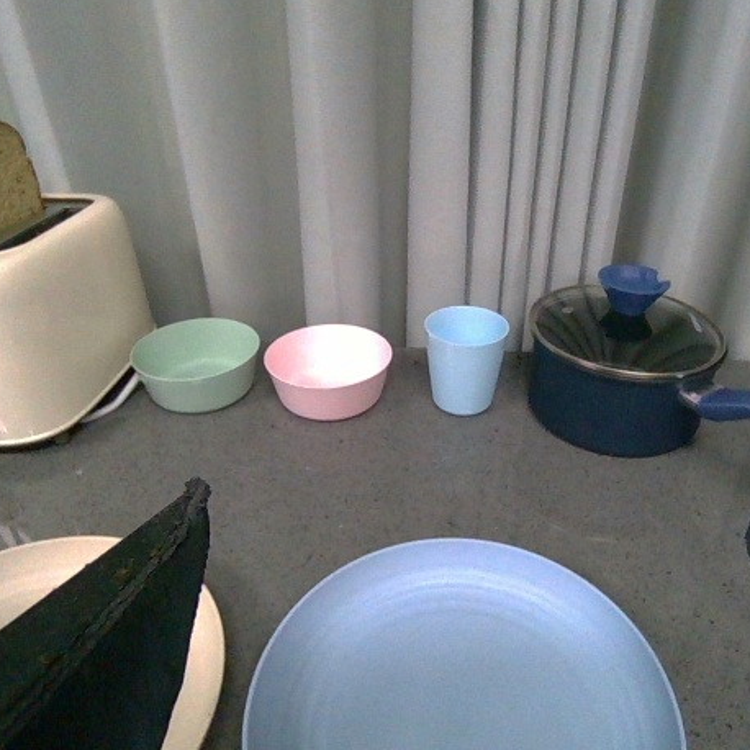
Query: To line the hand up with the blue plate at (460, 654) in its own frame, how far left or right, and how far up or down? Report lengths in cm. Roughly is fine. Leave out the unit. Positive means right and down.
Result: [2, 27]
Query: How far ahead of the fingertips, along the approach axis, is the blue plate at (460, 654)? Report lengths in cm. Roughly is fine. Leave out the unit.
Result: 17
